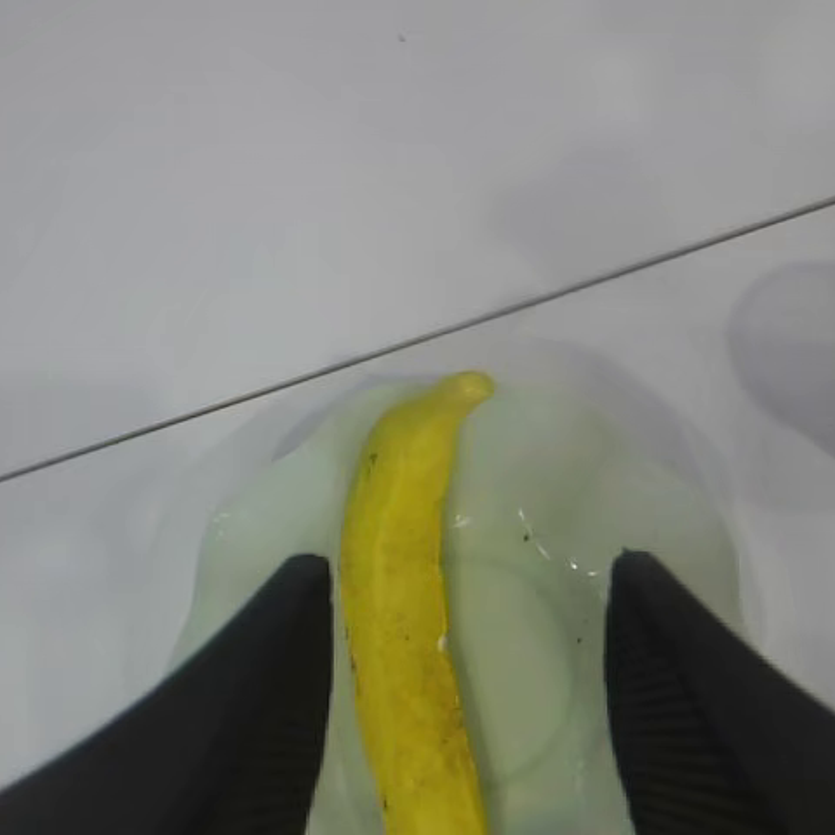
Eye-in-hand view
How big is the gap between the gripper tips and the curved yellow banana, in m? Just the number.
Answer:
0.209
